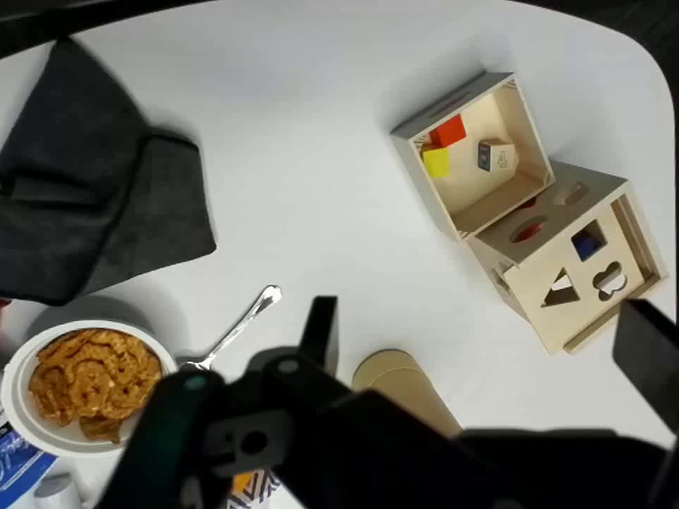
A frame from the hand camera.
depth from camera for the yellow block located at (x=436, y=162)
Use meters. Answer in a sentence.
That's 0.566 m.

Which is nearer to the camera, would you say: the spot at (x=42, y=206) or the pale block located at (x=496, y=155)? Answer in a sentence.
The spot at (x=42, y=206) is in front.

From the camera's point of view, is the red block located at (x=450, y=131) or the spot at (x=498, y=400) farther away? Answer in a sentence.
It would be the spot at (x=498, y=400).

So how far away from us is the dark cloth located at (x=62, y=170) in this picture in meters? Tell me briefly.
0.498 m.

